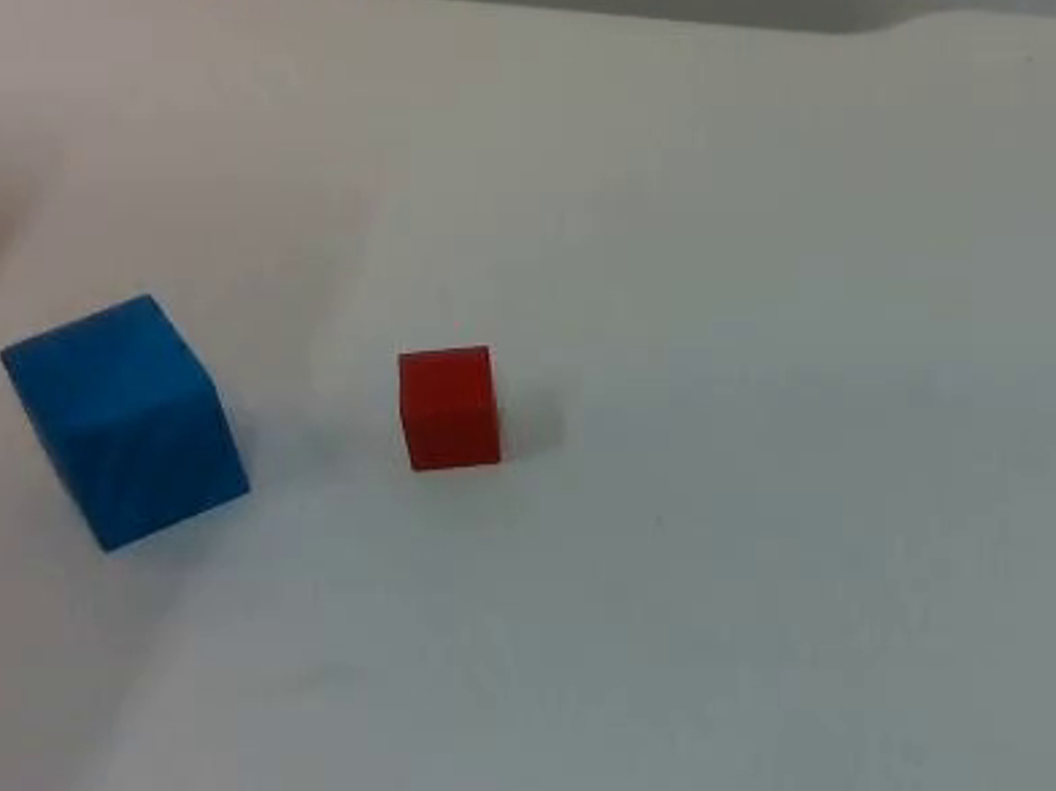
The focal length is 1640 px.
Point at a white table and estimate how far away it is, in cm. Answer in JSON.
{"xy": [1027, 608], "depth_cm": 51.5}
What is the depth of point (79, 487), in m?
0.502
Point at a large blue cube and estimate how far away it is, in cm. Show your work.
Location: (125, 419)
Edge pixels: (84, 320), (177, 521)
Span in the image = √((177 − 84)² + (521 − 320)²) = 221 px
Physical span ≈ 6.7 cm
Distance from the camera = focal length × physical span / span in the image = 1640 × 6.7 / 221 = 49.7 cm
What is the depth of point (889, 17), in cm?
75.0
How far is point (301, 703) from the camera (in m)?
0.487
